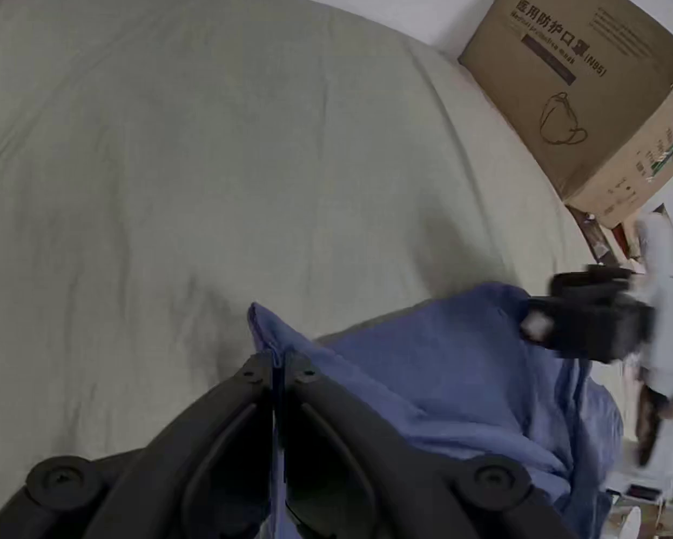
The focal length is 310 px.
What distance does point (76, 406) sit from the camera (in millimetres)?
110

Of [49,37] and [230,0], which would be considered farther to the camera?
[230,0]

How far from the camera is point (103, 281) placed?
14.3 cm

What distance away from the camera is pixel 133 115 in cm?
20.0

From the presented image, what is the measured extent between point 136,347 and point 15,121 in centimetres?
24.0

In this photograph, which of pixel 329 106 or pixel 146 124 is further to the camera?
pixel 329 106

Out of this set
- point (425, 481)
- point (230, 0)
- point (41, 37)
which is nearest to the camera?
point (425, 481)

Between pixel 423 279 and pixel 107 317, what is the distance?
0.230 metres

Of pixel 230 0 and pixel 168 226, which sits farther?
pixel 230 0

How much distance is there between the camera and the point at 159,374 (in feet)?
0.458

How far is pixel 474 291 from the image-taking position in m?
0.272

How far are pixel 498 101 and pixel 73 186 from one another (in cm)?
95.7

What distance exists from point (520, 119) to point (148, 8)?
0.869m

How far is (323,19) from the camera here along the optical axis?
1.654ft

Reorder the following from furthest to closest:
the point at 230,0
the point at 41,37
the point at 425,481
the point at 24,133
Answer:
the point at 230,0 > the point at 41,37 > the point at 24,133 > the point at 425,481

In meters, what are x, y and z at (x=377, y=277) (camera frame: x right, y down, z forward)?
(0.031, 0.006, 0.233)

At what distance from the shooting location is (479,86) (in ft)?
2.443

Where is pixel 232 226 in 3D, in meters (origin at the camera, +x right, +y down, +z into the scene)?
(-0.070, -0.029, 0.198)

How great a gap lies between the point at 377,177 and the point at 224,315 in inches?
7.84

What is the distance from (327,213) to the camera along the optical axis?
9.45 inches

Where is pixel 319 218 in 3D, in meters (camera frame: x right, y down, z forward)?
(-0.013, -0.039, 0.234)

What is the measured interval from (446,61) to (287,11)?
517 mm

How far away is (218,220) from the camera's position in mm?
195
